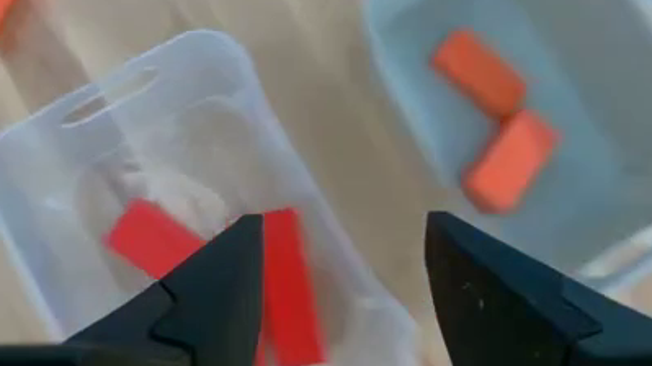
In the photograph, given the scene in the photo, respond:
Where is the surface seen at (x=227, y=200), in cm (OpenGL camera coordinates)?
(-6.1, -1.0, -32.6)

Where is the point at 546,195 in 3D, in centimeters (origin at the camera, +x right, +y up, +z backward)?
(14.2, -0.7, -35.0)

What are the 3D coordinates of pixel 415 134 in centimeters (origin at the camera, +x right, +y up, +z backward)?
(5.8, 3.2, -34.5)

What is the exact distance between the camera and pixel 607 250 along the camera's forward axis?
0.321 m

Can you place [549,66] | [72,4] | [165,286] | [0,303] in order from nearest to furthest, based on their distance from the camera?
[165,286] < [0,303] < [72,4] < [549,66]

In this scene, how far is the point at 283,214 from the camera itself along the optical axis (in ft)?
1.015

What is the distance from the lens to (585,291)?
2.91 inches

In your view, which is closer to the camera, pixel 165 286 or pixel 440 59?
pixel 165 286

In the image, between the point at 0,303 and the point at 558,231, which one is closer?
the point at 0,303

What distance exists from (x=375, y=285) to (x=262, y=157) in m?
0.105

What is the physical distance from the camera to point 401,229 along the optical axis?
1.107ft

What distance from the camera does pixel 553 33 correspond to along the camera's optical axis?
13.78 inches

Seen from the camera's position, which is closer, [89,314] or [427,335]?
[89,314]

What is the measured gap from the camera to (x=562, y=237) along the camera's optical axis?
13.69 inches

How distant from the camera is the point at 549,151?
0.323 m

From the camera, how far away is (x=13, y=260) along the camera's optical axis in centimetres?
30.5

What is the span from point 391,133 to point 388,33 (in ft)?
0.222

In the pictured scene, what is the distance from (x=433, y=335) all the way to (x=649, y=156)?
174 mm

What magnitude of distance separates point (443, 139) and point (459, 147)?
1.2 cm

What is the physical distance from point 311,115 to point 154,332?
284 millimetres

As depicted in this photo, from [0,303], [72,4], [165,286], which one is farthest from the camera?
[72,4]

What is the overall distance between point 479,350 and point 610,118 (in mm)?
315

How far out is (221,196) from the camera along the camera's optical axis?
1.066 feet
